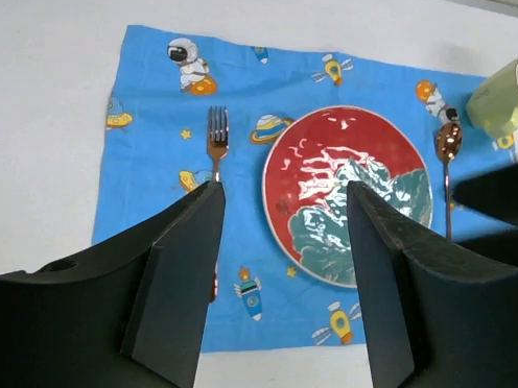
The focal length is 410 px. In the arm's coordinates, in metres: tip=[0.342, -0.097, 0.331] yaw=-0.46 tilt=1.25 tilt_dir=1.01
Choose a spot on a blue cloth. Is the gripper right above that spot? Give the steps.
Blue cloth: at (155, 158)
Spot straight below the gripper: (207, 256)
Offset right in the picture ~ -0.064 m
Offset up in the picture ~ 0.101 m
Picture right, in the arm's axes = (cos(yaw), sin(yaw)) = (cos(-0.46), sin(-0.46)) = (0.896, -0.444)
Picture up, in the arm's axes = (-sin(yaw), cos(yaw)) = (0.444, 0.896)
Move = offset right * picture right + offset up * picture up = -0.064 * (0.896, -0.444) + 0.101 * (0.444, 0.896) = (-0.012, 0.119) m
Goal = tip + move = (0.342, -0.097) + (-0.012, 0.119) = (0.330, 0.022) m
Length of the move = sqrt((-0.012)**2 + 0.119**2) = 0.120 m
Lined up (within 0.02 m)? 0.120 >= 0.02, so no
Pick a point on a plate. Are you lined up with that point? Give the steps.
Plate: at (338, 145)
Spot straight below the gripper: (207, 256)
Offset right in the picture ~ 0.149 m
Offset up in the picture ~ 0.135 m
Picture right, in the arm's axes = (cos(yaw), sin(yaw)) = (cos(-0.46), sin(-0.46)) = (0.896, -0.444)
Picture up, in the arm's axes = (-sin(yaw), cos(yaw)) = (0.444, 0.896)
Move = offset right * picture right + offset up * picture up = 0.149 * (0.896, -0.444) + 0.135 * (0.444, 0.896) = (0.193, 0.055) m
Goal = tip + move = (0.342, -0.097) + (0.193, 0.055) = (0.535, -0.042) m
Length of the move = sqrt(0.193**2 + 0.055**2) = 0.201 m
Lined up (within 0.02 m)? 0.201 >= 0.02, so no
